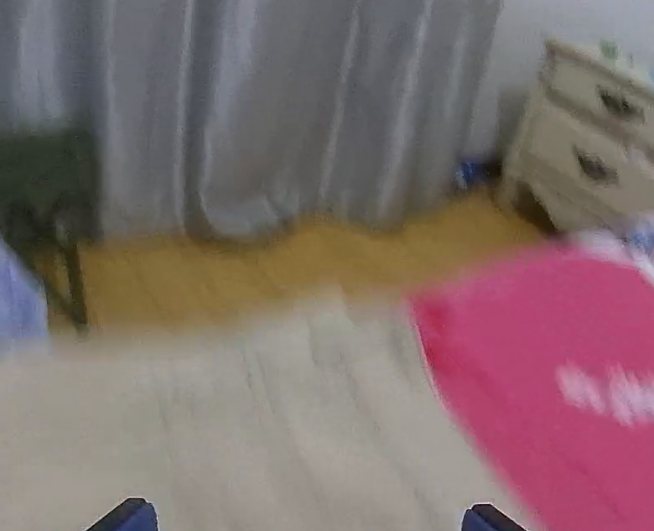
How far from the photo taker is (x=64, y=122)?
1.08 metres

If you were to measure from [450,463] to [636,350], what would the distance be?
0.33m

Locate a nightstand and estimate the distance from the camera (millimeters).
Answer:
[608,150], 1470 millimeters

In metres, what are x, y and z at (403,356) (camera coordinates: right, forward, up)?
(0.031, 0.250, -0.036)

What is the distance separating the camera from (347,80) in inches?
53.63

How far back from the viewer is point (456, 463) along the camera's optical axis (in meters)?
0.21

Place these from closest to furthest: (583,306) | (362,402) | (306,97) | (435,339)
(362,402) < (435,339) < (583,306) < (306,97)

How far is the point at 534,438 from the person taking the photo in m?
0.35

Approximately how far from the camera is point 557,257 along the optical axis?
567 mm

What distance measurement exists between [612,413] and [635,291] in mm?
204

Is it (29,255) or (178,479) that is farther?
(29,255)

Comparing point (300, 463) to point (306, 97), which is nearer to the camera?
point (300, 463)

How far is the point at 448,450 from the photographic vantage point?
21.8 centimetres

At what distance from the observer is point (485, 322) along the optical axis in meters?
0.44

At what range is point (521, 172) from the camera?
67.08 inches

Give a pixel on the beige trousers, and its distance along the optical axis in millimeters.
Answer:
(224, 450), 198 millimeters

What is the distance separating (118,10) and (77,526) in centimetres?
100.6

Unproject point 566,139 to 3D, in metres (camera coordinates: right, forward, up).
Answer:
(0.633, 1.565, 0.351)

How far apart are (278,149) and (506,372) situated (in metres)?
1.03
